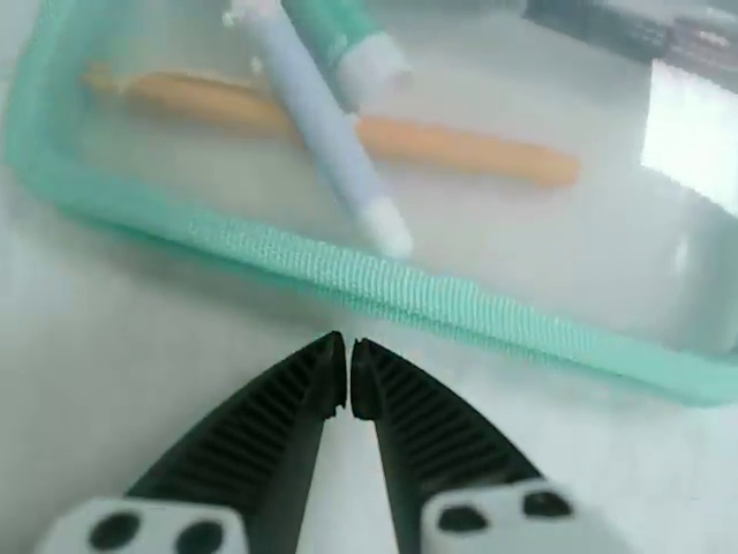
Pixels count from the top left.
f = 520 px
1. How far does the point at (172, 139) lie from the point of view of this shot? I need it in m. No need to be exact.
It's roughly 0.16 m from the lens.
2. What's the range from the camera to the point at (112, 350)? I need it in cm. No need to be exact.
Approximately 15 cm.
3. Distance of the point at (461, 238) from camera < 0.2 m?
yes
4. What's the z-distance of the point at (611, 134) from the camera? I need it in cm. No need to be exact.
Roughly 18 cm.
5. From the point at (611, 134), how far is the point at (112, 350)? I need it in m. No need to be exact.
About 0.17 m.
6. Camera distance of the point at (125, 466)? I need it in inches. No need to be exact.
Close to 6 in.
